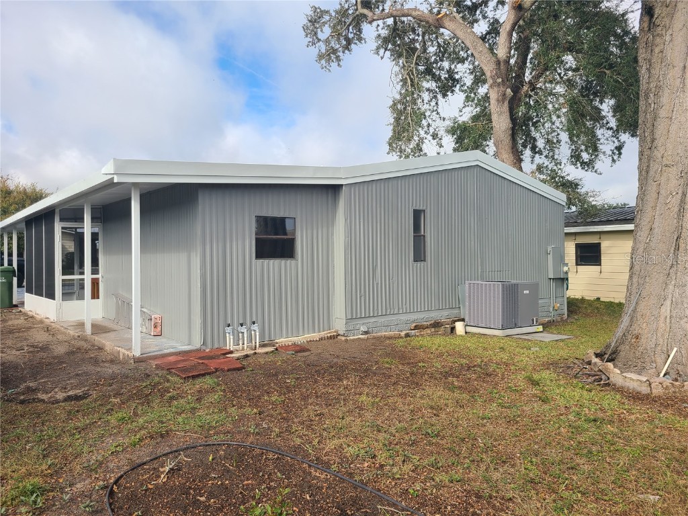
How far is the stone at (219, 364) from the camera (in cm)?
622.0
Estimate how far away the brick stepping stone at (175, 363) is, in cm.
622.3
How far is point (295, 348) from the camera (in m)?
7.234
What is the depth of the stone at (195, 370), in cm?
587.4
